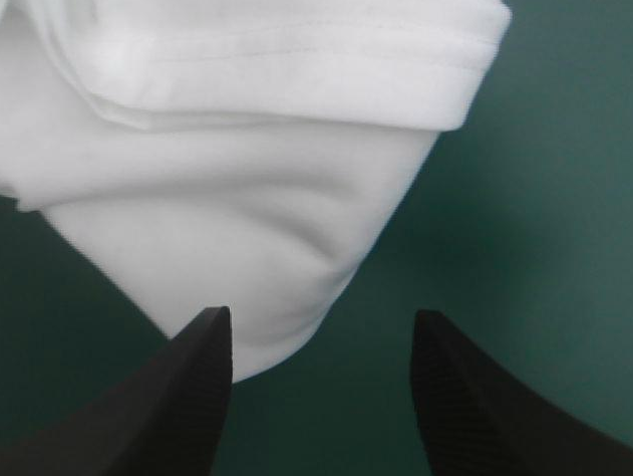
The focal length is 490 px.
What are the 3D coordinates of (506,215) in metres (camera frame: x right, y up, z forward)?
(0.064, 0.008, 0.167)

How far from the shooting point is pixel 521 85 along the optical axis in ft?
0.52

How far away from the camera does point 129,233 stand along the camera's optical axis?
0.19 meters

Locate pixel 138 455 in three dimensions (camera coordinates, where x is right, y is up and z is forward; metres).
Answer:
(-0.023, -0.028, 0.065)

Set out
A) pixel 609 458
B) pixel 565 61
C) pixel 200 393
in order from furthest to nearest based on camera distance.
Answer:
pixel 565 61, pixel 200 393, pixel 609 458

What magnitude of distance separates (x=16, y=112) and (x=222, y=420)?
14.3 cm

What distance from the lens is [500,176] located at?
165 mm

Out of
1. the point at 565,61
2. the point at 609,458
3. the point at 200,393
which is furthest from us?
the point at 565,61

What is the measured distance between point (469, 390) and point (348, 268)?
0.10 m

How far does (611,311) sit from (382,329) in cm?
7.5

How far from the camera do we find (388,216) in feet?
0.57

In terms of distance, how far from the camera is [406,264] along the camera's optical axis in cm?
17.8

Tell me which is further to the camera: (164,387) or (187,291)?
(187,291)

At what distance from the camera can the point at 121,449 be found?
0.07m

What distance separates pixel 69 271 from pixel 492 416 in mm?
188

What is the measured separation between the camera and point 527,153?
162 millimetres

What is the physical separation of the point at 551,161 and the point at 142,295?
15.6cm

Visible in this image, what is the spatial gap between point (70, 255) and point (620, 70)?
212 millimetres

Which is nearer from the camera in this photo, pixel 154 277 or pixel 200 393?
pixel 200 393

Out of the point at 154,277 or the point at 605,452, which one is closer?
the point at 605,452

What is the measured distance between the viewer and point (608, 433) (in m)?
0.17

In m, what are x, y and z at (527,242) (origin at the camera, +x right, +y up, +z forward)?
(0.070, -0.001, 0.167)

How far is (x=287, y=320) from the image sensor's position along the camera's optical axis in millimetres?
188
